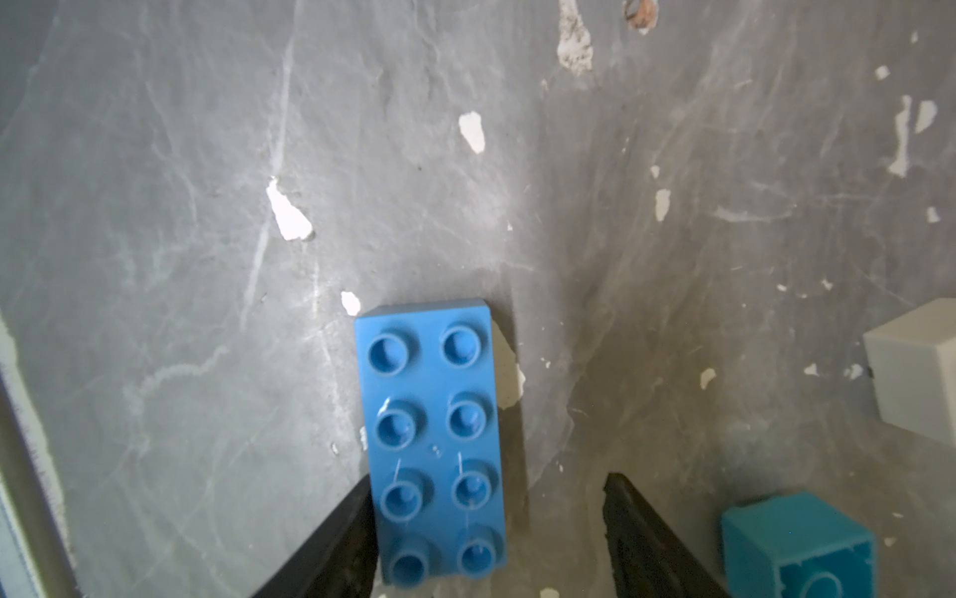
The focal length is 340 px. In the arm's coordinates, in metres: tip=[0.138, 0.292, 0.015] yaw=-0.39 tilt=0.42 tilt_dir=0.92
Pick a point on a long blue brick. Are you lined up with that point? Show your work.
Long blue brick: at (431, 439)
Going straight down, the gripper lands at: (490, 492)
Error right in the image ≈ -0.016 m
Error up in the image ≈ 0.020 m
Image right, in the arm's axes = (cos(yaw), sin(yaw)) = (cos(-0.39), sin(-0.39)) = (0.925, -0.380)
Image up, in the arm's axes = (-sin(yaw), cos(yaw)) = (0.380, 0.925)
Move = error right × image right + error up × image up = -0.016 × (0.925, -0.380) + 0.020 × (0.380, 0.925) = (-0.007, 0.025) m
Target = tip + move = (0.138, 0.292) + (-0.007, 0.025) = (0.131, 0.317) m
Length of the move = √((-0.007)² + 0.025²) = 0.026 m
Lined up (within 0.02 m)? 0.026 ≥ 0.02, so no
